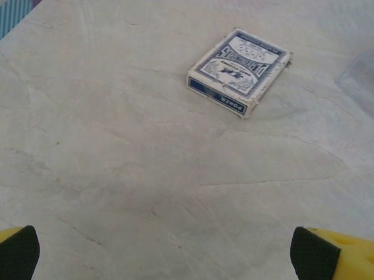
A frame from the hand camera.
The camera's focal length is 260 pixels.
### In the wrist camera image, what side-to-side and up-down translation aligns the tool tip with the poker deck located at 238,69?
Move 6.9 cm right and 3.1 cm up.

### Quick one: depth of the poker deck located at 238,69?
The poker deck located at 238,69 sits about 23.6 cm away.

